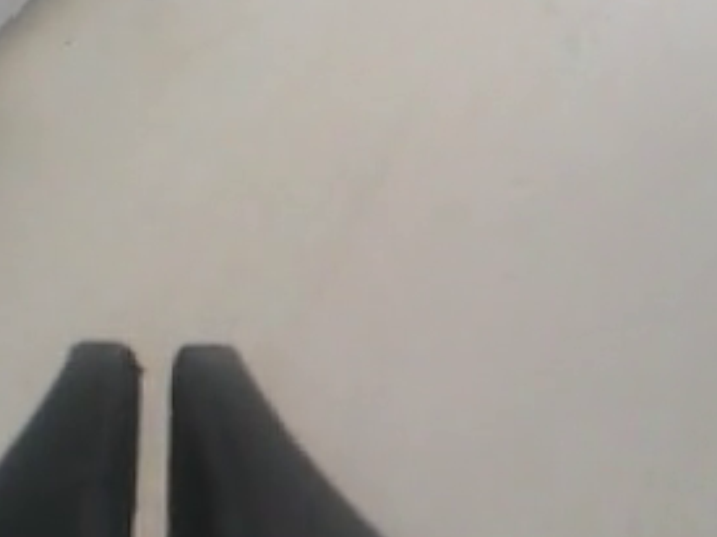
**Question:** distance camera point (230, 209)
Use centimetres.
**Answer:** 47.7 cm

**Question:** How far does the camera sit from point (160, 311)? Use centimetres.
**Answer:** 45.6 cm

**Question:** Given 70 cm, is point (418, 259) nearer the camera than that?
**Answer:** yes

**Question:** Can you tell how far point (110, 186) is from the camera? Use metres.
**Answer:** 0.471 m

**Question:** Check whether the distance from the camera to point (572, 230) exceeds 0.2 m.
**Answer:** yes

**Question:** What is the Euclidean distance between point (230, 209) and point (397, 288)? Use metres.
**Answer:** 0.067 m

